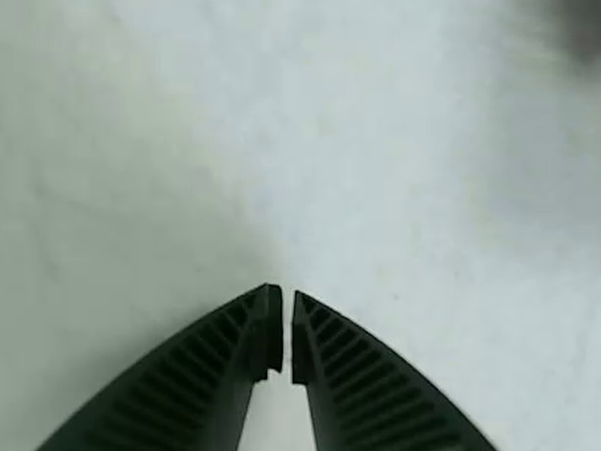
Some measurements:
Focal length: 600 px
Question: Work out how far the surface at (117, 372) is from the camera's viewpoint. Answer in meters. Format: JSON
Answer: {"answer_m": 0.133}

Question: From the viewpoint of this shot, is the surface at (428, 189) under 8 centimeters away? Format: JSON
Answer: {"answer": false}

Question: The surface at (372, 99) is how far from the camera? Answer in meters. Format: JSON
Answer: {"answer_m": 0.139}

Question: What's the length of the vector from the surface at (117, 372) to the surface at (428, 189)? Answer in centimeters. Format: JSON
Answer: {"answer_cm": 8.2}

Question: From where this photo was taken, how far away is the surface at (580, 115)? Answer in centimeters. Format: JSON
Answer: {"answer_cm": 14.3}

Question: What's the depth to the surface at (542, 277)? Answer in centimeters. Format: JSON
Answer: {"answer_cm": 14.3}

